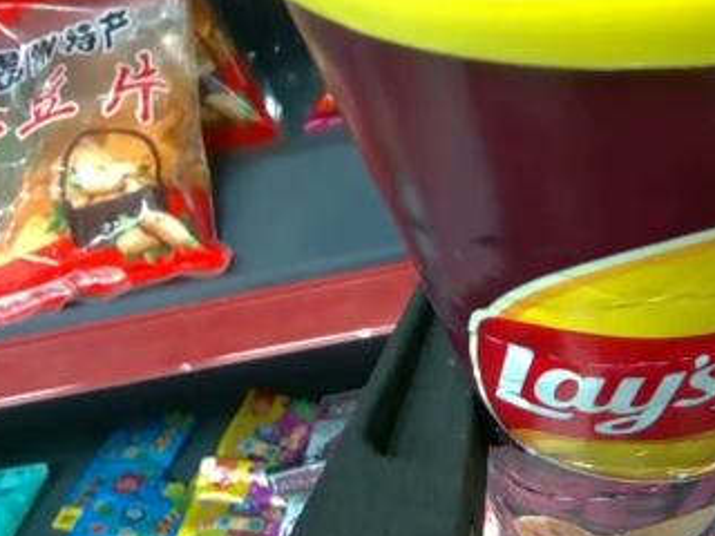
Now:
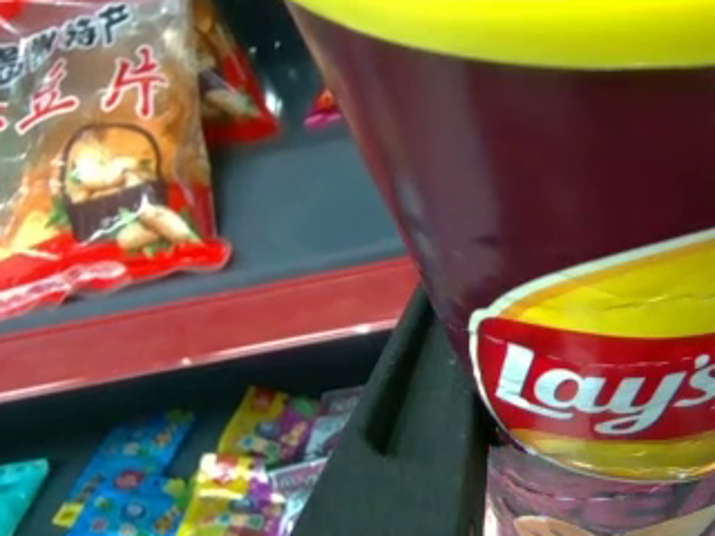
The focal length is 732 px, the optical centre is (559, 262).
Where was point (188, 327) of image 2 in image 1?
[189, 331]
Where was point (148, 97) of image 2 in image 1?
[148, 102]
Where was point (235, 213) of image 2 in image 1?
[235, 218]
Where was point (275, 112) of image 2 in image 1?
[275, 117]
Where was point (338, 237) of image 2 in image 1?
[338, 242]
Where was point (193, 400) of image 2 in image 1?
[193, 404]
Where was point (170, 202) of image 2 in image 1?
[170, 207]
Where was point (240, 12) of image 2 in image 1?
[239, 16]
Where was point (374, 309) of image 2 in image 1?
[375, 313]
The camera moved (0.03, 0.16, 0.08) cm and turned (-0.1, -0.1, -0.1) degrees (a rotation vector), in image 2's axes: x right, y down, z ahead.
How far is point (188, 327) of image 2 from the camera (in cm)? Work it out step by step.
In image 1: (189, 331)
Lens distortion: small
With the camera's turn undone = (189, 331) rotated by (0.1, 0.1, 0.1) degrees = (191, 329)
Disparity in x = 191 − 188 = 3 px, too small to triangulate
Depth ≈ 40.1 cm
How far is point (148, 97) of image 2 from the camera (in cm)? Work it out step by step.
In image 1: (148, 102)
Lens distortion: small
With the camera's turn undone = (148, 102) rotated by (0.1, 0.1, 0.1) degrees = (150, 100)
Disparity in y = 100 − 97 = 3 px, too small to triangulate
Depth ≈ 43.6 cm
